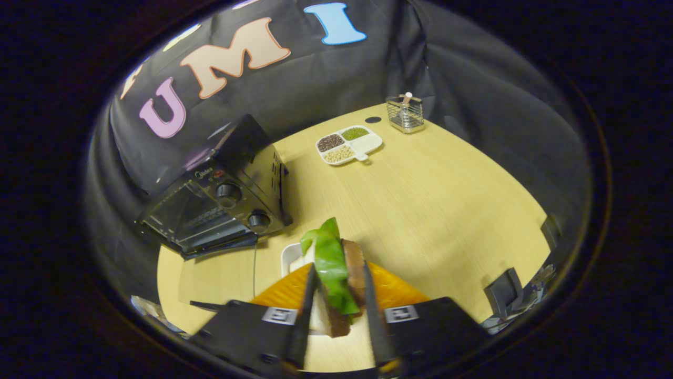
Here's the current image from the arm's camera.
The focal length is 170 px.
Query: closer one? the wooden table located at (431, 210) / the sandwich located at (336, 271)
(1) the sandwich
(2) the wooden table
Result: 1
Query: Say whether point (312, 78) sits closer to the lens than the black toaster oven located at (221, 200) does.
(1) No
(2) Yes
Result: 1
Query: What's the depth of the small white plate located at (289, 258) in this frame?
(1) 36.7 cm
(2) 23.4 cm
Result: 2
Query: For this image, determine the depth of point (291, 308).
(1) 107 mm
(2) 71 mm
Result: 2
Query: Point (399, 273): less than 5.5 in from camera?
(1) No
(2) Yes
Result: 1
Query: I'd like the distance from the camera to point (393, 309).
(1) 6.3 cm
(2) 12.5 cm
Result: 1
